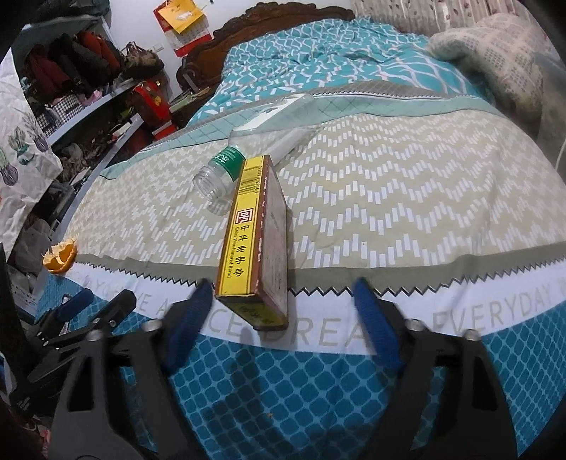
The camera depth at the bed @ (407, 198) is 0.178m.
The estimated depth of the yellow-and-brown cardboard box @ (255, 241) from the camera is 0.115m.
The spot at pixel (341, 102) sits 0.347m from the camera.
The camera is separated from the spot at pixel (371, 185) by 0.202m.
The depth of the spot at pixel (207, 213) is 0.247m.
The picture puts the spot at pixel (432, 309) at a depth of 0.112m.
